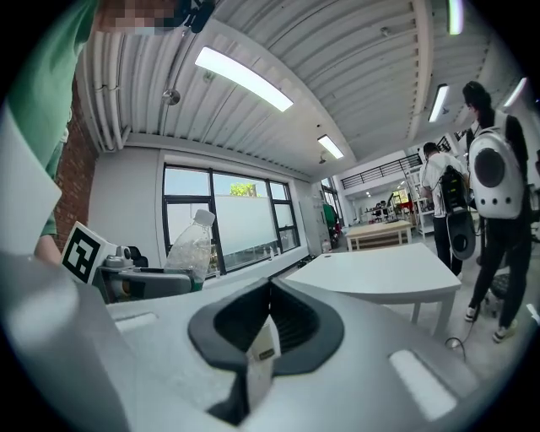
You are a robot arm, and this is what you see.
Question: How far away from the viewer does the spot at (x=356, y=150) sit in meters? Number only.
Answer: 2.87

Question: Give me the range from the camera to the spot at (x=310, y=157). I need it in meters. Number only.
Answer: 3.20

Question: What's the straight distance from the spot at (x=356, y=150) over to the spot at (x=336, y=203) in meters? Number only.
Answer: 2.36

Question: The spot at (x=288, y=150) and the spot at (x=164, y=177): which is further from the camera?
Answer: spot at (x=288, y=150)

Question: camera to the spot at (x=336, y=203) longer than camera to the spot at (x=240, y=146)?
Answer: Yes

